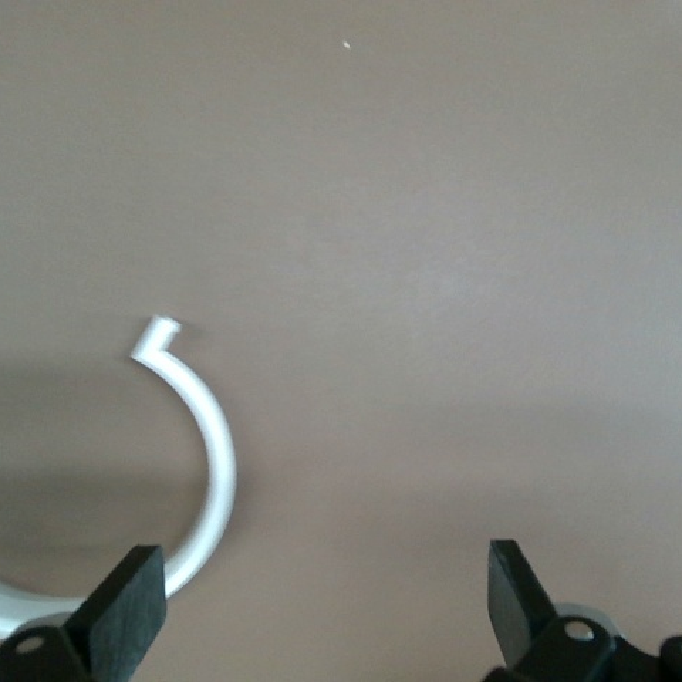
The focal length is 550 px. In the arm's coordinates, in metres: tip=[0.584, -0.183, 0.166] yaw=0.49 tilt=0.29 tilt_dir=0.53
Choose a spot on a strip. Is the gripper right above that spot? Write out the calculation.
Strip: at (216, 469)
Going straight down, the gripper lands at: (264, 432)
Error right in the picture ≈ -0.029 m
Error up in the picture ≈ -0.015 m
Picture right, in the arm's axes = (cos(yaw), sin(yaw)) = (cos(0.49), sin(0.49)) = (0.882, 0.471)
Picture up, in the arm's axes = (-sin(yaw), cos(yaw)) = (-0.471, 0.882)
Move = error right * picture right + error up * picture up = -0.029 * (0.882, 0.471) + (-0.015) * (-0.471, 0.882) = (-0.019, -0.027) m
Goal = tip + move = (0.584, -0.183) + (-0.019, -0.027) = (0.565, -0.210) m
Distance to move = sqrt((-0.019)^2 + (-0.027)^2) = 0.033 m
Lined up (within 0.02 m)? 0.033 >= 0.02, so no
